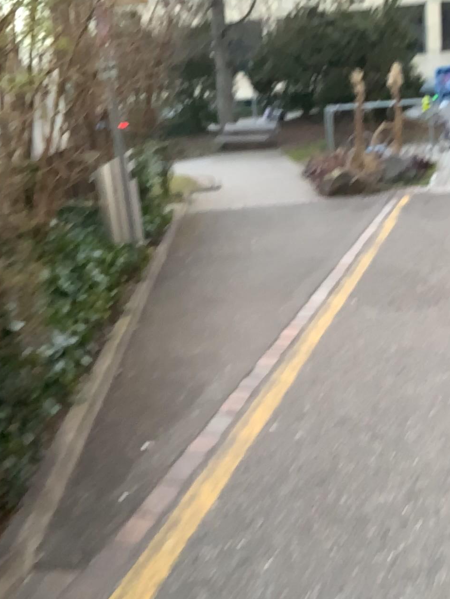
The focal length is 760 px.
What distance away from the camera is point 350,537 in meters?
2.59

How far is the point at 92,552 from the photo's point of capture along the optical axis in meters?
2.69

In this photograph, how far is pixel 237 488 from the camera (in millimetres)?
3023

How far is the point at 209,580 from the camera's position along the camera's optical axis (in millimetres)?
2458

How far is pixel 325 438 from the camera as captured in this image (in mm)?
3371

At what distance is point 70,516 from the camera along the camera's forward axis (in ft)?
9.57

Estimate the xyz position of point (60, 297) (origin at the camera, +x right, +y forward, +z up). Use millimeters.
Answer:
(-1043, 4858, 15)

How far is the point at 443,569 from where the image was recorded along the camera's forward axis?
2344 millimetres

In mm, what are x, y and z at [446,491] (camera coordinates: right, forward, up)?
(822, 2793, -715)

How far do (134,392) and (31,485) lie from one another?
1.18 metres

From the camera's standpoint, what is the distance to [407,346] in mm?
4471

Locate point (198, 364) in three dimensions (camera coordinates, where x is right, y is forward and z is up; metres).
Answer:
(-0.15, 4.47, -0.38)

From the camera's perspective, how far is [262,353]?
15.0 feet
